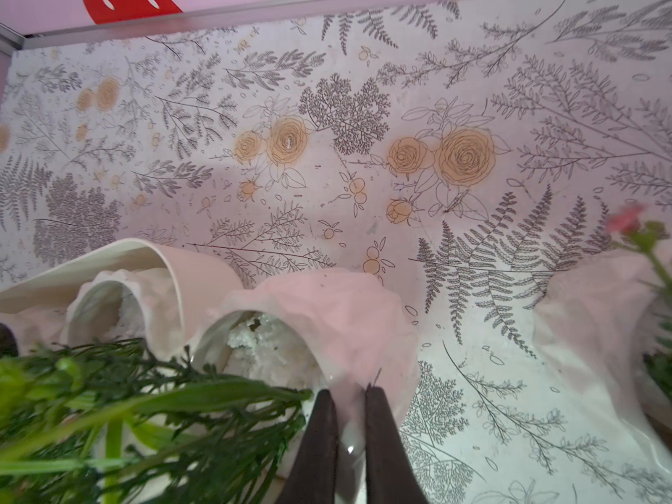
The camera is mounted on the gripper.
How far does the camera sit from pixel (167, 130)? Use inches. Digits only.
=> 12.0
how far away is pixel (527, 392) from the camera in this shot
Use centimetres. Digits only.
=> 17.2
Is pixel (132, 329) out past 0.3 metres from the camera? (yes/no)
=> No.
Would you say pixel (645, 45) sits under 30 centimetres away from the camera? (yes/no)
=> Yes.
